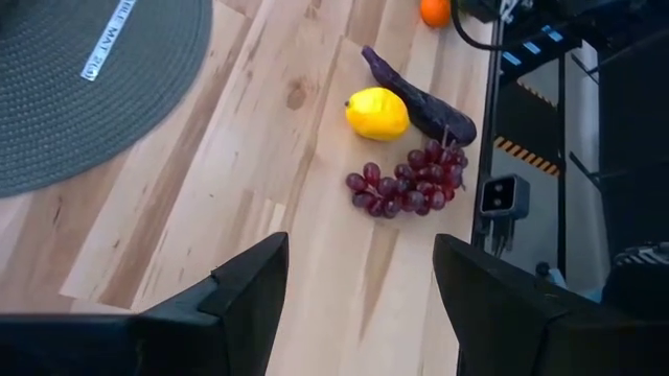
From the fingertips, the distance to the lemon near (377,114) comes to 9.4 in.
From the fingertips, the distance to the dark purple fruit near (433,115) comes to 11.9 in.
